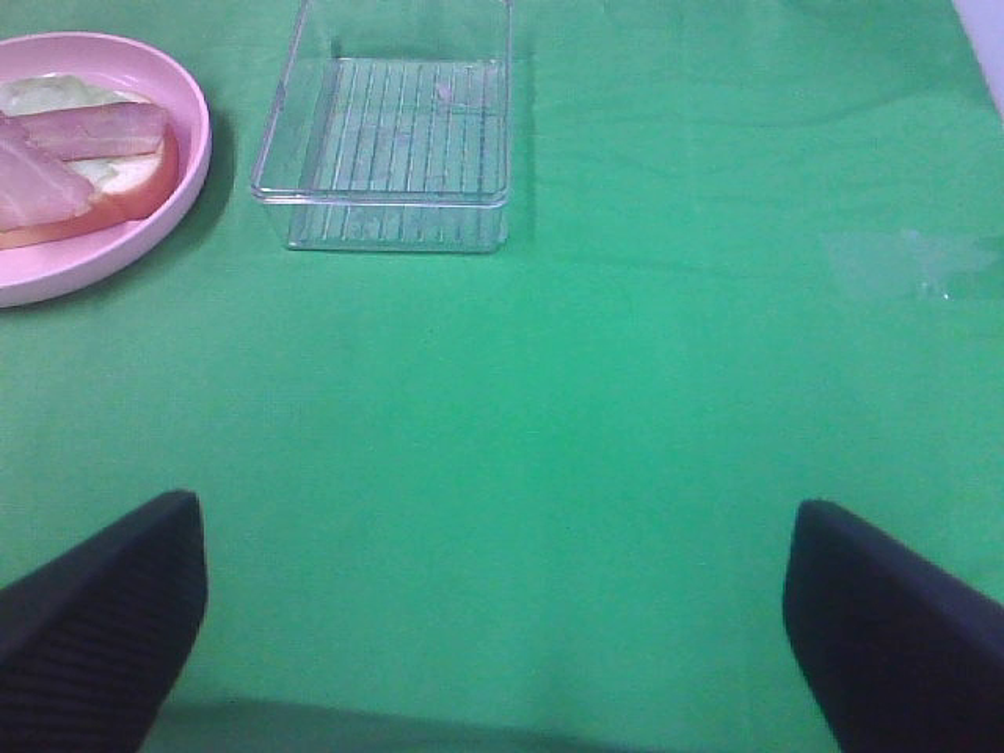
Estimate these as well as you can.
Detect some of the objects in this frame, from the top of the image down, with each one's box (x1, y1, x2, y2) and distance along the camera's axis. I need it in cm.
- pink plate: [0, 33, 212, 306], 41.3 cm
- bread slice: [0, 75, 180, 249], 42.5 cm
- ham slice: [11, 102, 168, 160], 44.2 cm
- ham slice: [0, 115, 96, 235], 41.8 cm

